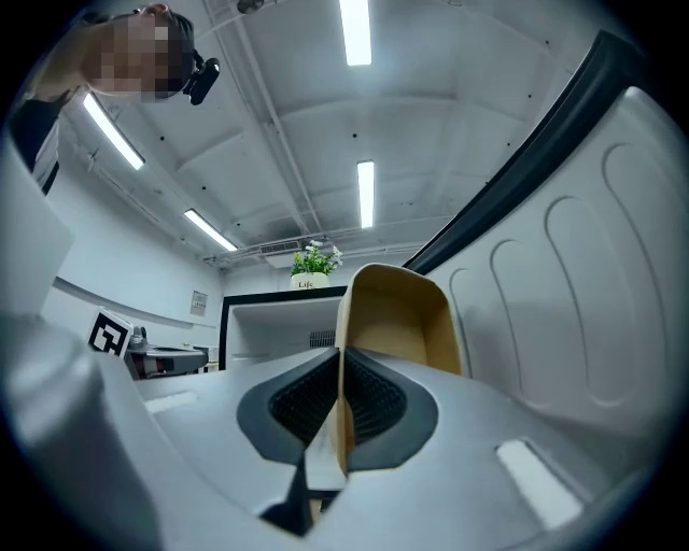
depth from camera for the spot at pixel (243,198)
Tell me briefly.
Close to 2.07 metres.
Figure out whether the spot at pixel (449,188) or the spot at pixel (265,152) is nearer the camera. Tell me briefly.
The spot at pixel (265,152) is closest.
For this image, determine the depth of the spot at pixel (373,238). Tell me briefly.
It's 2.95 metres away.
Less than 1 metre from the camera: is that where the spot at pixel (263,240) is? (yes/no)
no
